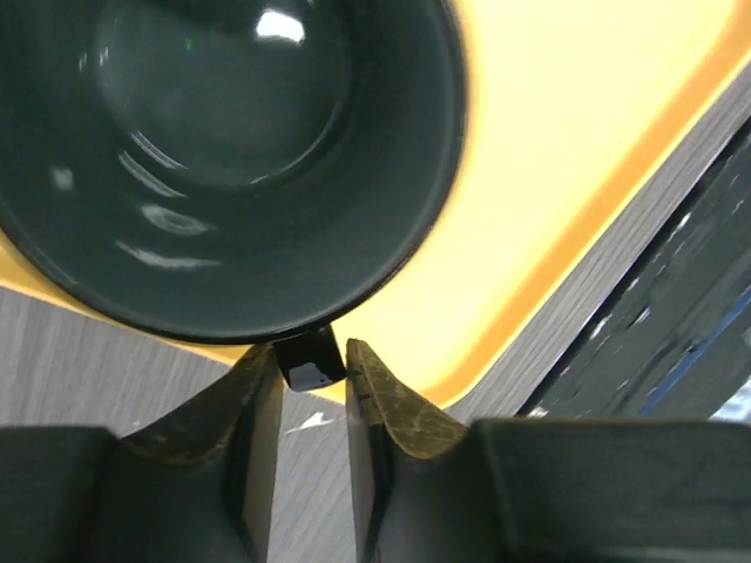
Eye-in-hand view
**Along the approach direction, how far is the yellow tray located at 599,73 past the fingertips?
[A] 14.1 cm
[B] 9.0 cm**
B

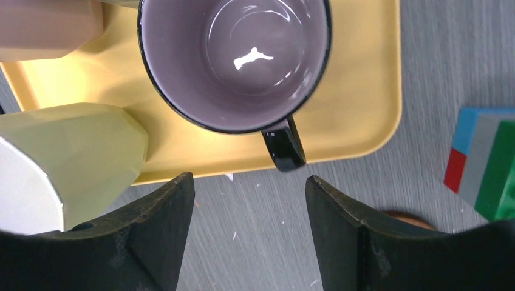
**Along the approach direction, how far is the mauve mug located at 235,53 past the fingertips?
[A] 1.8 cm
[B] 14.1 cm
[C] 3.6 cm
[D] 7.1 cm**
D

